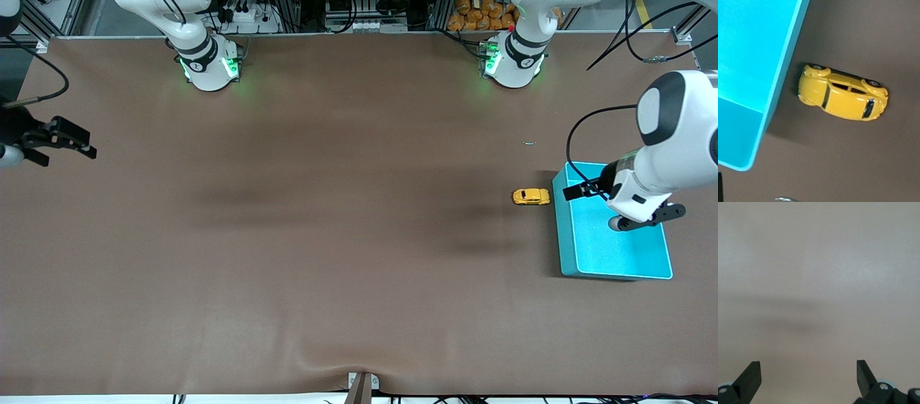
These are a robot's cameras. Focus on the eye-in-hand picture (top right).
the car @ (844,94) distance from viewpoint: 399 millimeters
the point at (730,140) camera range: 408 millimeters
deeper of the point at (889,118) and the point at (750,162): the point at (889,118)
